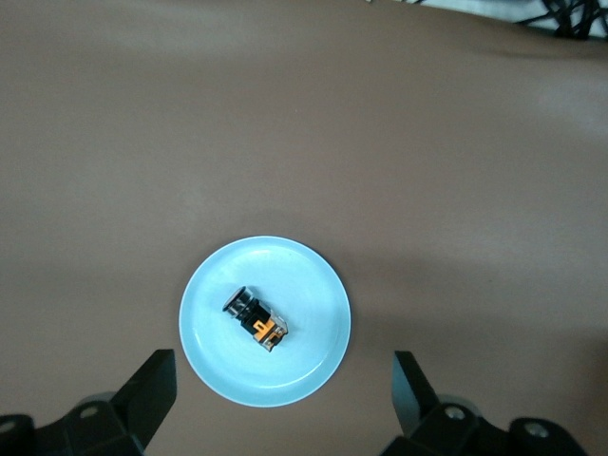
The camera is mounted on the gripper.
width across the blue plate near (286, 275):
18.6 cm
